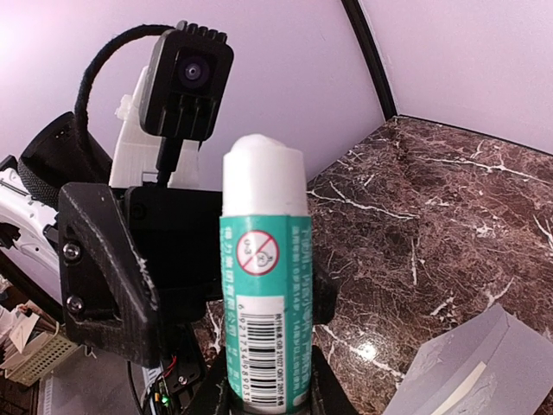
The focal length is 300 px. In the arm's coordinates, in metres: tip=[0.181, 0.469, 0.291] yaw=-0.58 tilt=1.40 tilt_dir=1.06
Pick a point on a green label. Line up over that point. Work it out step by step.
Green label: at (265, 250)
Where the gripper would land: below the image
Offset right in the image ≈ 0.020 m
Offset up in the image ≈ 0.004 m
Image right, in the arm's axes = (cos(yaw), sin(yaw)) = (cos(-0.58), sin(-0.58)) = (0.836, -0.548)
Image up, in the arm's axes = (-sin(yaw), cos(yaw)) = (0.548, 0.836)
Move = offset right * image right + offset up * image up = 0.020 * (0.836, -0.548) + 0.004 * (0.548, 0.836) = (0.019, -0.008) m
Target = tip + move = (0.181, 0.469) + (0.019, -0.008) = (0.200, 0.461) m
Length of the move = sqrt(0.019^2 + (-0.008)^2) = 0.021 m
Lined up to begin with (within 0.02 m)? 0.021 >= 0.02, so no
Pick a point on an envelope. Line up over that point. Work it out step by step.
Envelope: at (490, 367)
Where the gripper would land: below the image
Offset right in the image ≈ 0.149 m
Offset up in the image ≈ 0.040 m
Image right, in the arm's axes = (cos(yaw), sin(yaw)) = (cos(-0.58), sin(-0.58)) = (0.836, -0.548)
Image up, in the arm's axes = (-sin(yaw), cos(yaw)) = (0.548, 0.836)
Move = offset right * image right + offset up * image up = 0.149 * (0.836, -0.548) + 0.040 * (0.548, 0.836) = (0.146, -0.048) m
Target = tip + move = (0.181, 0.469) + (0.146, -0.048) = (0.327, 0.421) m
Length of the move = sqrt(0.146^2 + (-0.048)^2) = 0.154 m
Lined up to begin with (within 0.02 m)? 0.154 >= 0.02, so no
